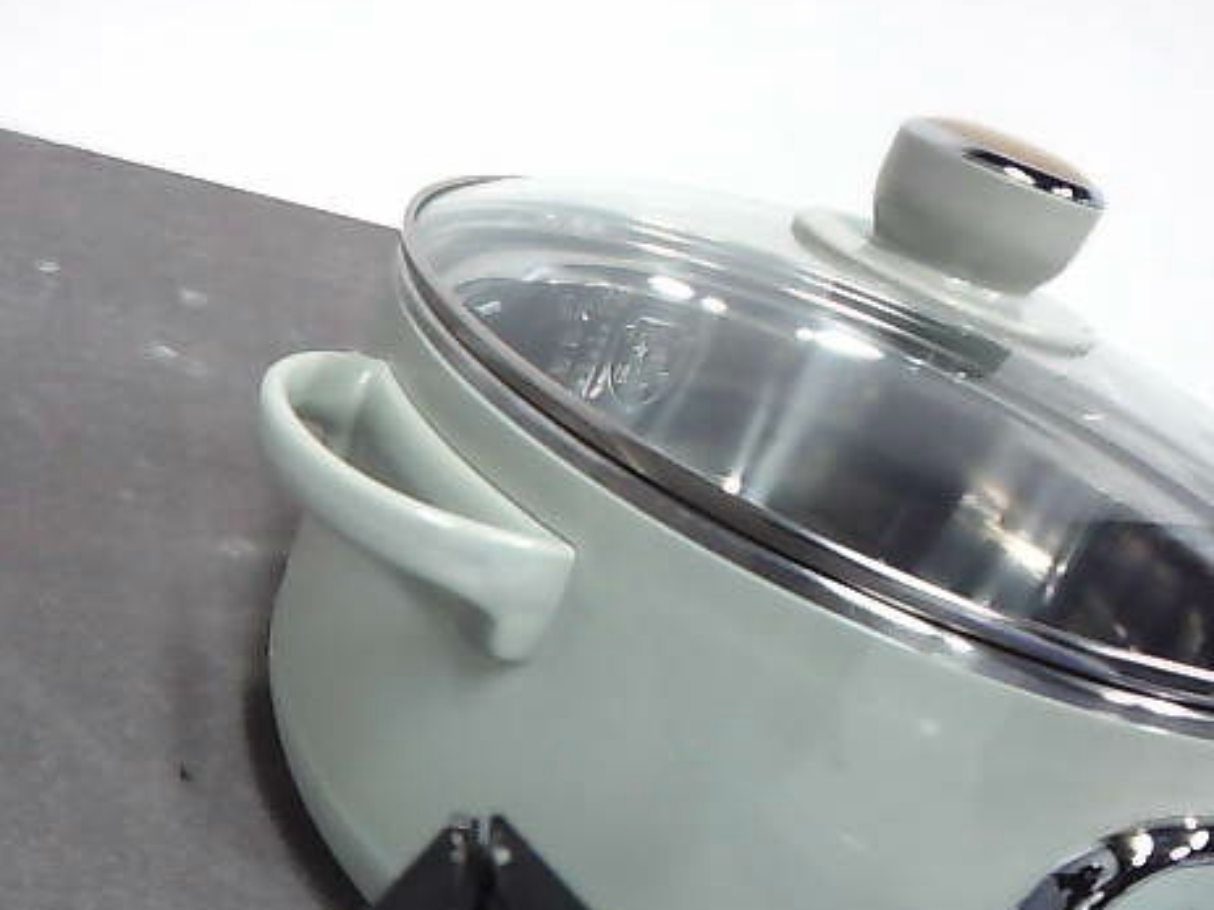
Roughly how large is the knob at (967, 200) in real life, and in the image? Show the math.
True size: about 4.3 cm
Edge pixels: (885, 165), (1078, 248)
Size in pixels = sqrt((1078 - 885)^2 + (248 - 165)^2) = 210 px
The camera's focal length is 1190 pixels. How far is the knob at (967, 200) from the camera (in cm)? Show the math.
Distance from the camera = focal length * true size / size in pixels = 1190 * 4.3 / 210 = 24.4 cm
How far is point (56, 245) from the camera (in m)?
0.562
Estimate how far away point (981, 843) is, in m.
0.195
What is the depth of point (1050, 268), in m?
0.249
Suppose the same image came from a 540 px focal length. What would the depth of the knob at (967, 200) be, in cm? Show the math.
Distance from the camera = focal length * true size / size in pixels = 540 * 4.3 / 210 = 11.1 cm
